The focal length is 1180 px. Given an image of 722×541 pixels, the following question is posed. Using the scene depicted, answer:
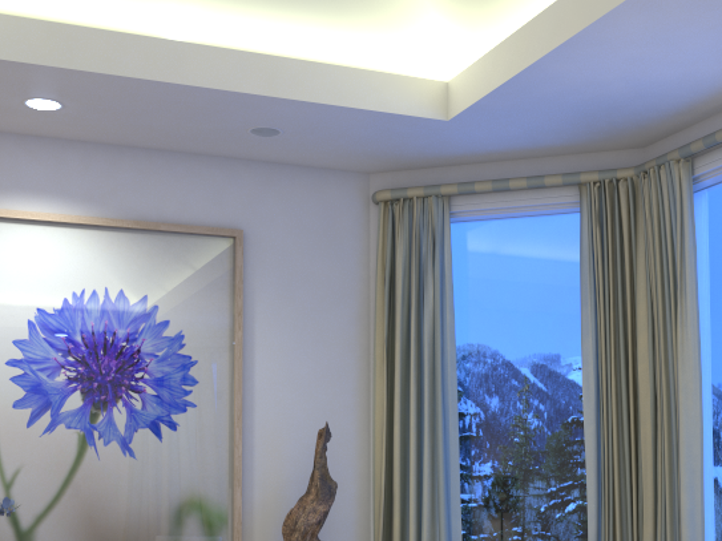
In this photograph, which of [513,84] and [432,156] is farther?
[432,156]

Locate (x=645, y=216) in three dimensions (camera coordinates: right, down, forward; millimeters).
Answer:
(1129, -219, 4653)

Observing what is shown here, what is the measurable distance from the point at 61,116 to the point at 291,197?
1.03 m

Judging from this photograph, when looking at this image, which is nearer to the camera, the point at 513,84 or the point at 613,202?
the point at 513,84

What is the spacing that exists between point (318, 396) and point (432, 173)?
1088mm

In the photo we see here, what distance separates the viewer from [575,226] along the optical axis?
16.3ft

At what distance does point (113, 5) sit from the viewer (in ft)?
13.8

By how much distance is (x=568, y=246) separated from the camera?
16.3 ft

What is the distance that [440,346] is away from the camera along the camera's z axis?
16.2ft

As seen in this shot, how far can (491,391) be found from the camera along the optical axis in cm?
499

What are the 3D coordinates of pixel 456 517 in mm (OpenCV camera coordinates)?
(399, 1037, 4867)

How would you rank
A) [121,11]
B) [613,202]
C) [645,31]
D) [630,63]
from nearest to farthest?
[645,31] → [630,63] → [121,11] → [613,202]

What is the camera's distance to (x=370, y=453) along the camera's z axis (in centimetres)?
508

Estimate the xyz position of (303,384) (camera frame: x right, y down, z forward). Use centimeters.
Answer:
(-24, 49, 503)

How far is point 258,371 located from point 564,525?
4.70 feet

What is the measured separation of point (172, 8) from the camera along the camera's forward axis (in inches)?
168

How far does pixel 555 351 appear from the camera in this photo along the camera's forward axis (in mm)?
4909

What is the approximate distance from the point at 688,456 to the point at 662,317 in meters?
0.57

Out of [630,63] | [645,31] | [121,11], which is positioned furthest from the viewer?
[121,11]

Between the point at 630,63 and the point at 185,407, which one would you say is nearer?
the point at 630,63

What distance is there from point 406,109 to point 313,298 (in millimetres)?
1027

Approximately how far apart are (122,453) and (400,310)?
1.29 m

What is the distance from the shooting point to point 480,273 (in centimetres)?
510
